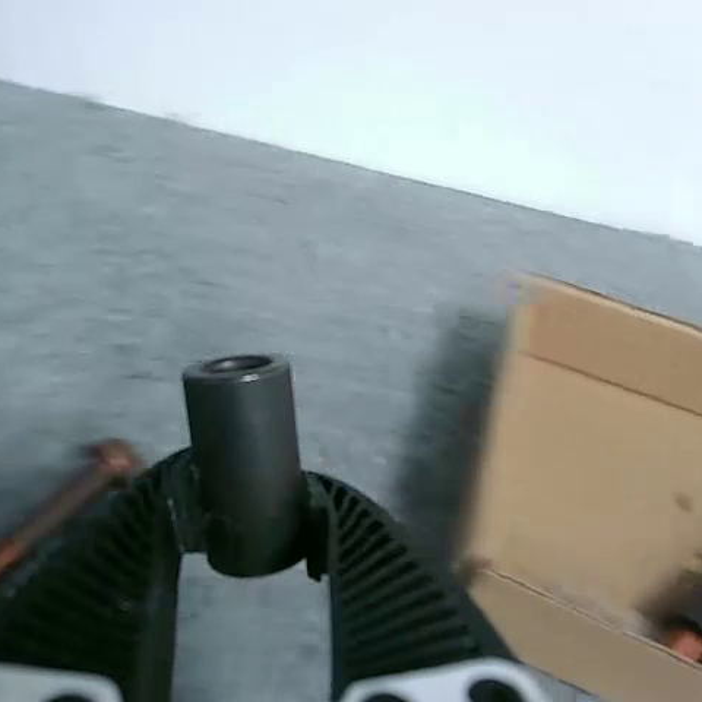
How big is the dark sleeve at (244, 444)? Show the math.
True span ≈ 3.8 cm
Edges: (235, 355), (259, 575)
Span in the image = sqrt((259 - 235)^2 + (575 - 355)^2) = 221 px
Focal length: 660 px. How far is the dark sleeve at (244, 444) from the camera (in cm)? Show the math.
Distance = focal length * true span / span in the image = 660 * 3.8 / 221 = 11.3 cm
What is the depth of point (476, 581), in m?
0.187
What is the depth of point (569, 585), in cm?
22.6
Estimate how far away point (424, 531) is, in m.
0.235
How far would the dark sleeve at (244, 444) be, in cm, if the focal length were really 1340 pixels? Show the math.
Distance = focal length * true span / span in the image = 1340 * 3.8 / 221 = 23.0 cm
